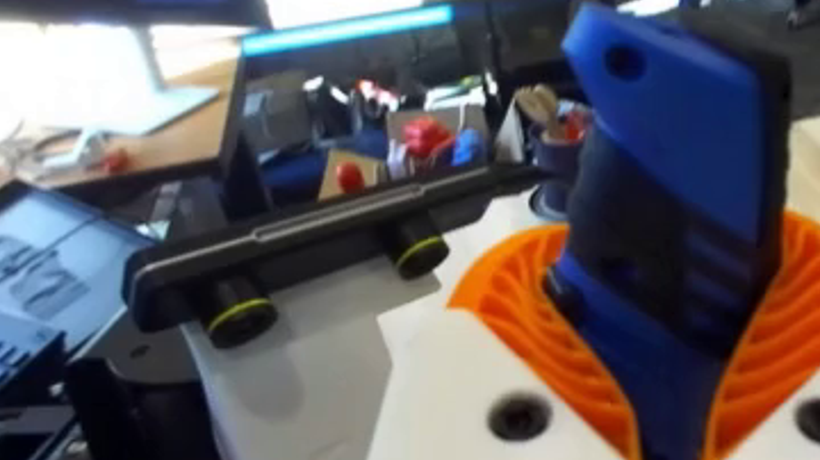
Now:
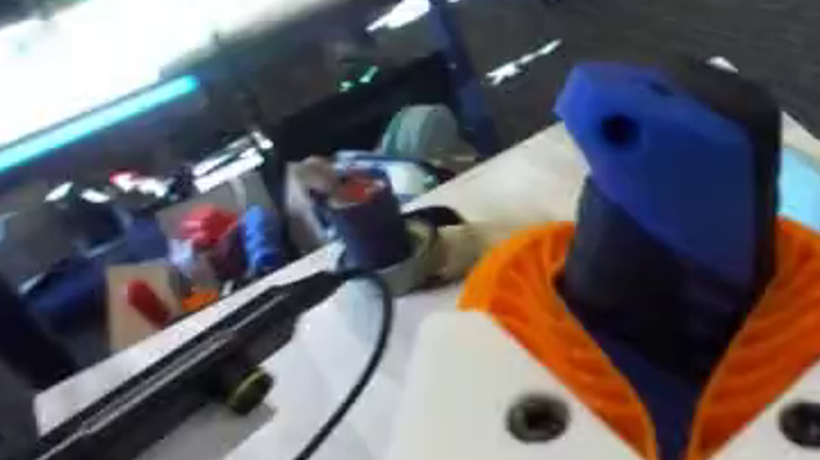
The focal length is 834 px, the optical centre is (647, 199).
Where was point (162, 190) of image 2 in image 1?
[395, 105]
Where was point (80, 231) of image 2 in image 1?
[319, 121]
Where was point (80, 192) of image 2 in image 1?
[330, 88]
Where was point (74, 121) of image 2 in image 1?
[345, 22]
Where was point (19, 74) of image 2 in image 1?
out of view
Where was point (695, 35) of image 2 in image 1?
out of view
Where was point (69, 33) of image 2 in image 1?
out of view
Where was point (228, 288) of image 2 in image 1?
hidden
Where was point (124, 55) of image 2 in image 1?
out of view
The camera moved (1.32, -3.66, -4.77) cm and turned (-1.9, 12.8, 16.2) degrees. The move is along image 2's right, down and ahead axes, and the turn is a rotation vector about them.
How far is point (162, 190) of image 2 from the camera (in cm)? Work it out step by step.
Same point in image 1: (395, 105)
Lens distortion: small
Corrected for the turn = (395, 105) rotated by (1.9, -12.8, -16.2) degrees = (151, 176)
Shift in y = 176 − 190 = -14 px
Pixels from centre = 176 − 199 = -23 px
Depth = (focal length × move down − pixels from centre × move ahead) / shift = (834 × (-3.66) − (-23) × (-4.77)) / (-14) = (-3052.44 − 109.71) / (-14) = -3162.15 / (-14) = 225.9 cm
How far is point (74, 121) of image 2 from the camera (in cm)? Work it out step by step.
Same point in image 1: (345, 22)
Lens distortion: small
Corrected for the turn = (345, 22) rotated by (1.9, -12.8, -16.2) degrees = (62, 101)
Shift in y = 101 − 121 = -20 px
Pixels from centre = 101 − 199 = -98 px
Depth = (focal length × move down − pixels from centre × move ahead) / shift = (834 × (-3.66) − (-98) × (-4.77)) / (-20) = (-3052.44 − 467.46) / (-20) = -3519.9 / (-20) = 176.0 cm
